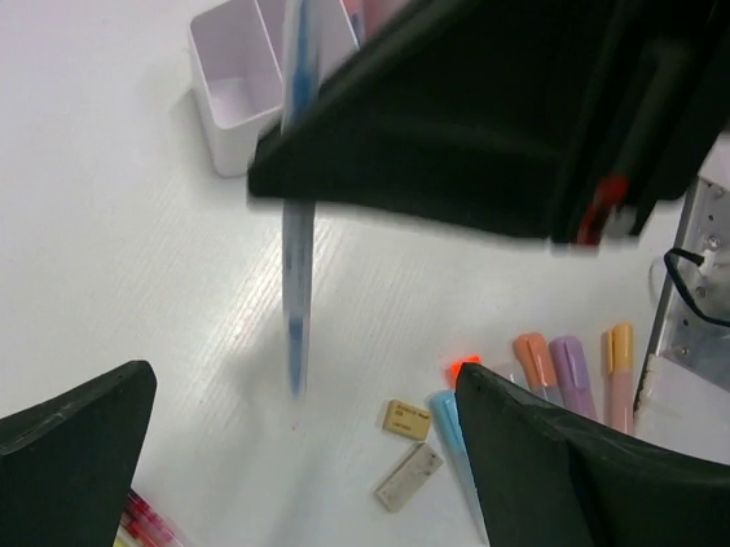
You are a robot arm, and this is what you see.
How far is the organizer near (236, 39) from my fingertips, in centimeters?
The fingertips are 32.8cm from the organizer near (236, 39).
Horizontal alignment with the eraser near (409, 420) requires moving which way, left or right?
Right, judging by the image.
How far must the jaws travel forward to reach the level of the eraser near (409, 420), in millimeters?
98mm ahead.
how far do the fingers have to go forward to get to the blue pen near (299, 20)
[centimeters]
5.3cm from the fingertips.
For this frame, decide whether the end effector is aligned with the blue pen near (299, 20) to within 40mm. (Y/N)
N.
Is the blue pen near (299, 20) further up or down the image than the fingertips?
The blue pen near (299, 20) is further up in the image.
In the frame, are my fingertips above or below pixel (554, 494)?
The fingertips appear above pixel (554, 494) in the frame.
